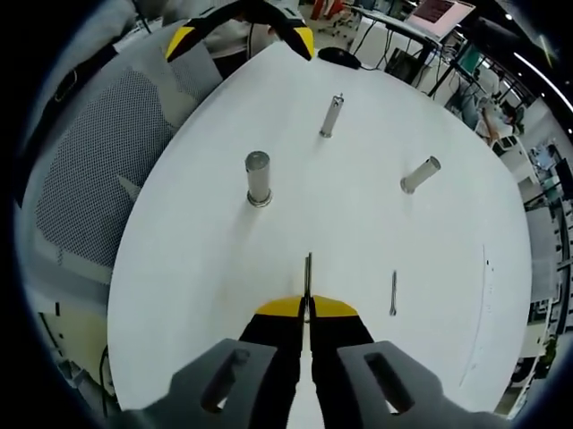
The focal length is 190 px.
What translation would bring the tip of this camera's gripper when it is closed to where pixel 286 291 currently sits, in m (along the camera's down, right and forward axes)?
(0.012, -0.017, 0.044)

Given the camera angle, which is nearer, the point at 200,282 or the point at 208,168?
the point at 200,282

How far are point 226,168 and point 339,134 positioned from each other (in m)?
0.16

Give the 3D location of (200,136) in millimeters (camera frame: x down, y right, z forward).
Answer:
(-107, -134, 215)

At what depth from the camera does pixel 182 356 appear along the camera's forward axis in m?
0.12

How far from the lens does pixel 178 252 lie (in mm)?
163

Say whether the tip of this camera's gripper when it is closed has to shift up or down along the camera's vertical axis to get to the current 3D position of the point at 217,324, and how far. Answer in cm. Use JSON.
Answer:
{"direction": "down", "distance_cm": 4.4}

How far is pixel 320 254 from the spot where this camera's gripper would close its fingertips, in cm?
6.7

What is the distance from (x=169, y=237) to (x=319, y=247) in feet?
0.53

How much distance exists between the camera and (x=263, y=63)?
0.31m

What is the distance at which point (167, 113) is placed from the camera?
0.21 meters

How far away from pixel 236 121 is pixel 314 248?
0.657ft

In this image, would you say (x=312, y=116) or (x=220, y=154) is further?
(x=312, y=116)

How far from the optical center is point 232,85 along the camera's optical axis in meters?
0.26

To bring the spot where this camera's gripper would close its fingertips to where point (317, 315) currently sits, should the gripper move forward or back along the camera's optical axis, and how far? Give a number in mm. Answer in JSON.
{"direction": "back", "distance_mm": 41}

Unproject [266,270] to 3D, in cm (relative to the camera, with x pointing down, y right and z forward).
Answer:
(5.3, -3.2, 17.4)

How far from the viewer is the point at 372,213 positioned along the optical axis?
0.21 m

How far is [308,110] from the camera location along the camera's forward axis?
26.0 cm

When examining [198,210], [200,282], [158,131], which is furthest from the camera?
[158,131]

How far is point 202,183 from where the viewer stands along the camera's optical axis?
19.3cm

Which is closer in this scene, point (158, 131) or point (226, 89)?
point (158, 131)

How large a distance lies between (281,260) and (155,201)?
0.543 feet

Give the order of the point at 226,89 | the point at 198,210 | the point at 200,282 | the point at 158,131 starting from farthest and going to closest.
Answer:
the point at 226,89 > the point at 158,131 > the point at 198,210 > the point at 200,282

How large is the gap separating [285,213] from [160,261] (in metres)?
0.15

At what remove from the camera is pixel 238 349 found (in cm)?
5.0

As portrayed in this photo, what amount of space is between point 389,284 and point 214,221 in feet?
0.67

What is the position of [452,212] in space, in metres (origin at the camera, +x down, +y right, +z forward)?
(-0.004, 0.259, 0.243)
